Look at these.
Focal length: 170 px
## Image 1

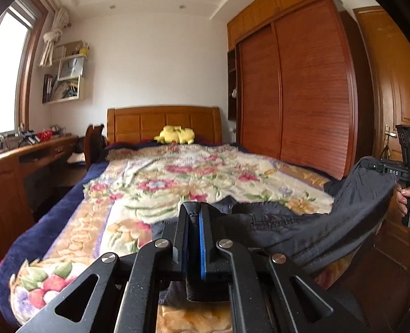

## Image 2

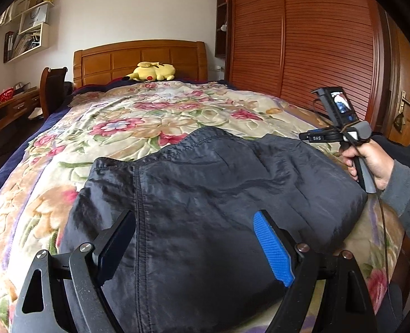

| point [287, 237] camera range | 0.3 ft |
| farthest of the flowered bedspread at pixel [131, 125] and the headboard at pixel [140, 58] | the headboard |
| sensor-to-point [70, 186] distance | 0.9 ft |
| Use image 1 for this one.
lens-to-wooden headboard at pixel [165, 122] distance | 6.6 ft |
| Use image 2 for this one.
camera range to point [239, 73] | 4.9 ft |
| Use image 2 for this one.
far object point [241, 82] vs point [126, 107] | point [241, 82] |
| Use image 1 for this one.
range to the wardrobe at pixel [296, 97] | 3.9 ft |
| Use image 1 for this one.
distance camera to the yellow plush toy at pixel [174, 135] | 6.2 ft |
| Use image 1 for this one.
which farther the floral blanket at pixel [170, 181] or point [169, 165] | point [169, 165] |
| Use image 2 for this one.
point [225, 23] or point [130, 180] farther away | point [225, 23] |
